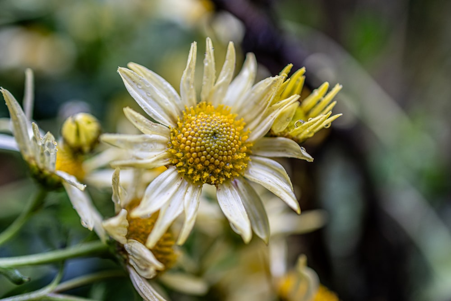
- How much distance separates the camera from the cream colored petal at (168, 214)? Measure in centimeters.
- about 12.6 cm
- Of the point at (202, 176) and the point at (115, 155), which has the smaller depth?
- the point at (202, 176)
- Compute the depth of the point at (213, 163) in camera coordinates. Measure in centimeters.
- about 13.5 cm
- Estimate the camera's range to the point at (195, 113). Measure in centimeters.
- about 14.0 cm
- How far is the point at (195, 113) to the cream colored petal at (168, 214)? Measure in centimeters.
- about 2.5 cm
